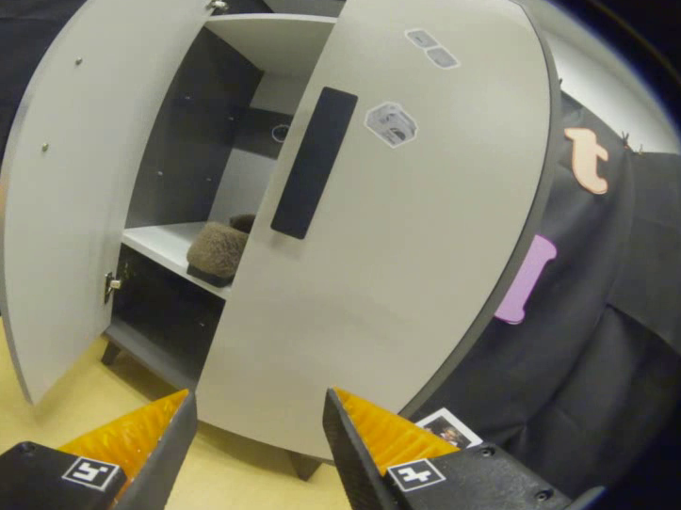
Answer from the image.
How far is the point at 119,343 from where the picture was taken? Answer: It's roughly 15.0 in from the lens.
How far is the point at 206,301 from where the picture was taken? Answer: It's roughly 25.0 in from the lens.
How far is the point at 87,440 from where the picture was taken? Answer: It's roughly 2.2 in from the lens.
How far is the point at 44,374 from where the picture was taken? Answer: It's roughly 8.9 in from the lens.
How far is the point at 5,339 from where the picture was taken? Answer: It's roughly 11.6 in from the lens.
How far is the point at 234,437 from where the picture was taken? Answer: It's roughly 16.8 in from the lens.
